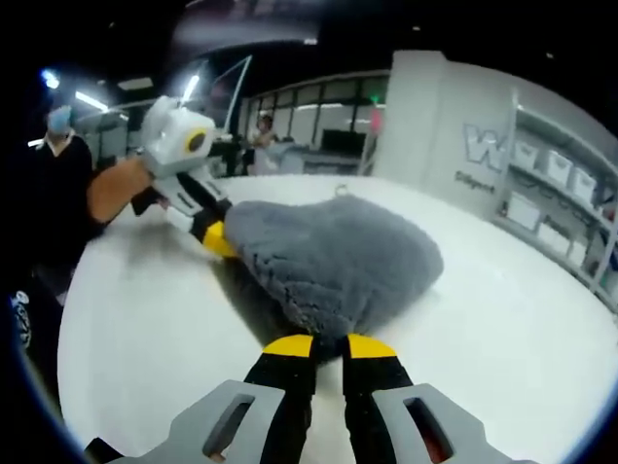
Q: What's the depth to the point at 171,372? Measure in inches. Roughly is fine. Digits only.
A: 4
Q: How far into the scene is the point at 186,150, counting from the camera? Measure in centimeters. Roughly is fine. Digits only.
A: 17
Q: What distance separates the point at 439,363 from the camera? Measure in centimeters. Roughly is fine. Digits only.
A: 12
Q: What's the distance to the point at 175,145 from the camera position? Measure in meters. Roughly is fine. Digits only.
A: 0.16
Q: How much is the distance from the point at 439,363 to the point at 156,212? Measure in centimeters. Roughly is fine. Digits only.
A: 46
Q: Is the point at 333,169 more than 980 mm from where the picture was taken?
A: yes
